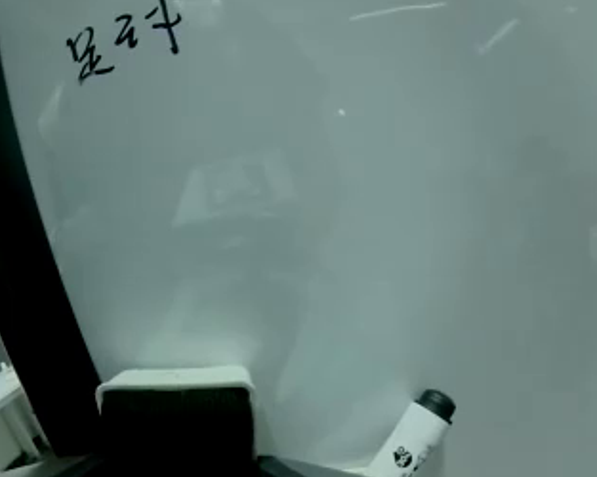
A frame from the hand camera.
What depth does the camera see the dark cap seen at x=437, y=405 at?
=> 0.098 m
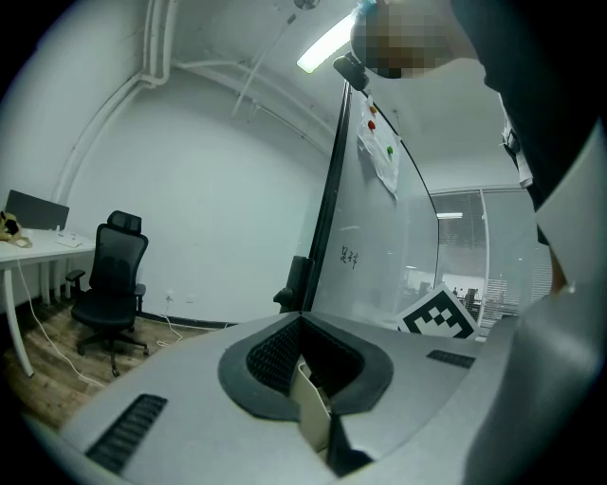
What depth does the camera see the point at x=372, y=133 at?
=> 0.305 m
